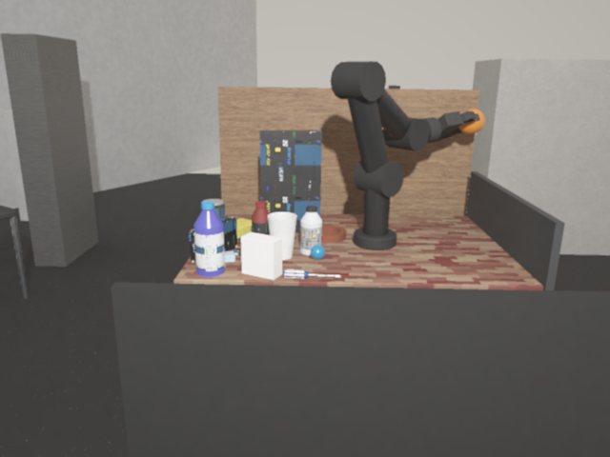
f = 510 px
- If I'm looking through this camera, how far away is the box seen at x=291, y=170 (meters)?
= 1.52
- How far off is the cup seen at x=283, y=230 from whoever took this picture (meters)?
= 1.32
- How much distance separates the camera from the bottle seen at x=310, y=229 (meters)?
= 1.36
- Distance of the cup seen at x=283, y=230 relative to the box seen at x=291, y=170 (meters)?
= 0.28
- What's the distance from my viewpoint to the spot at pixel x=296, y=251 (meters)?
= 1.41
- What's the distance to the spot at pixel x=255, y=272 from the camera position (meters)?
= 1.23
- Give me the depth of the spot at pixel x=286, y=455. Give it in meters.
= 0.95
